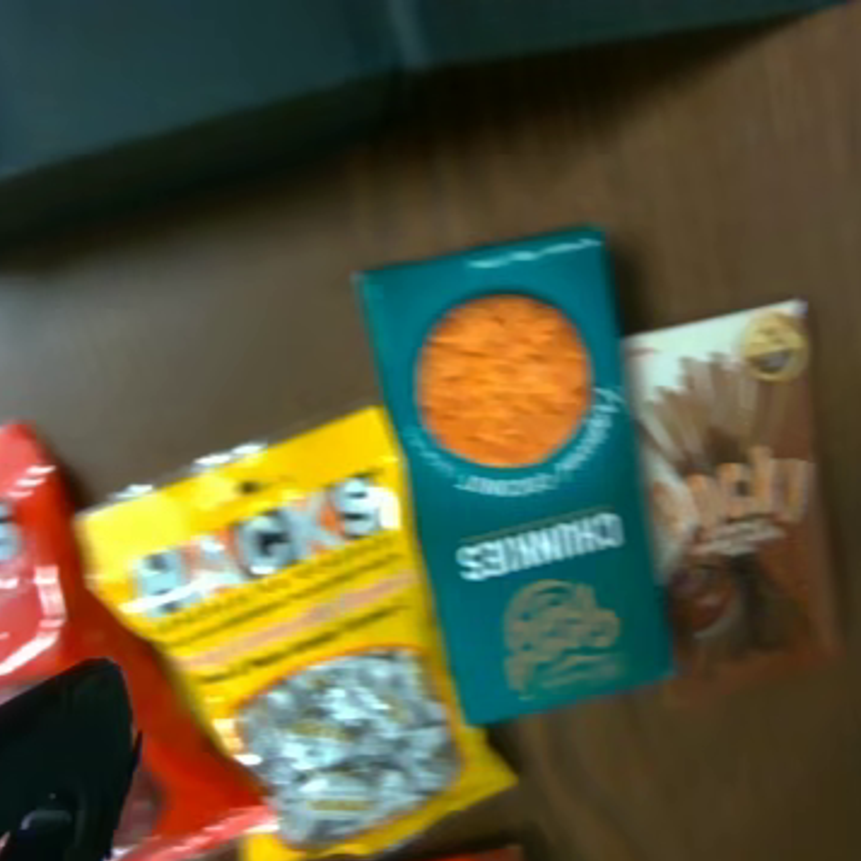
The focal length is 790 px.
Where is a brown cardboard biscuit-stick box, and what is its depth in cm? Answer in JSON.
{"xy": [741, 493], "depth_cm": 29.9}
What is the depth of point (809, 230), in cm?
30.7
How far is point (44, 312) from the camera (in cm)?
26.6
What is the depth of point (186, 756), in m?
0.273
